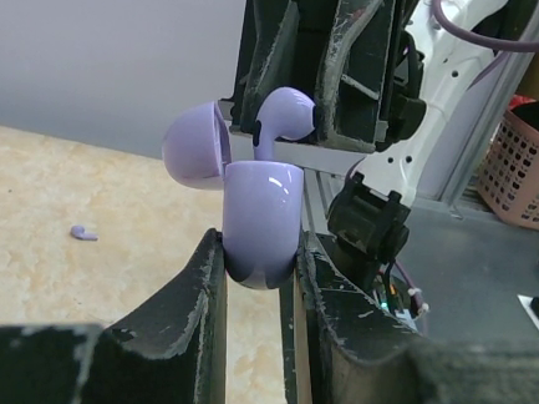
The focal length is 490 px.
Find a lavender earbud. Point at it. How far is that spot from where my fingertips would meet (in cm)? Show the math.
Where the fingertips would meet: at (263, 243), depth: about 14.9 cm
Lavender earbud: at (285, 116), depth: about 13.7 cm
Forward = object depth - fingertip depth = 13.7 - 14.9 = -1.2 cm
Right of the fingertips: about 0.6 cm
Down from the fingertips: about -3.7 cm
Total distance = sqrt(forward^2 + right^2 + down^2) = sqrt((-1.2)^2 + 0.6^2 + (-3.7)^2) = 3.9 cm
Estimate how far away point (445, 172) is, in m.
0.890
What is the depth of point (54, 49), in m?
0.781
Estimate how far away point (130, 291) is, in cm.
53.0
